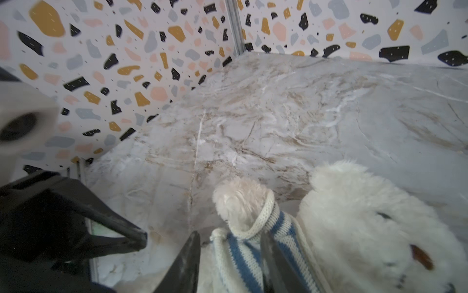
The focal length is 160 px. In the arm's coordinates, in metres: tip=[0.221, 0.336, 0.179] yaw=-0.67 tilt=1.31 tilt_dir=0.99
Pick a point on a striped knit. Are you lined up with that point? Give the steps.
Striped knit: pixel (236, 245)
Spot straight below the gripper: (268, 289)
Offset right in the image ≈ -0.012 m
Offset up in the image ≈ 0.016 m
Image right, in the arm's axes = (cos(yaw), sin(yaw)) = (cos(-0.67), sin(-0.67)) = (0.784, -0.621)
Image up, in the arm's axes = (-sin(yaw), cos(yaw)) = (0.621, 0.784)
Move = offset right · image right + offset up · image up = -0.012 · (0.784, -0.621) + 0.016 · (0.621, 0.784) = (0.001, 0.020) m
Target = tip + move = (0.221, 0.336) + (0.001, 0.020) = (0.222, 0.356) m
Distance to move = √(0.001² + 0.020²) = 0.02002 m
Lined up (within 0.02 m)? 0.02002 ≥ 0.02, so no
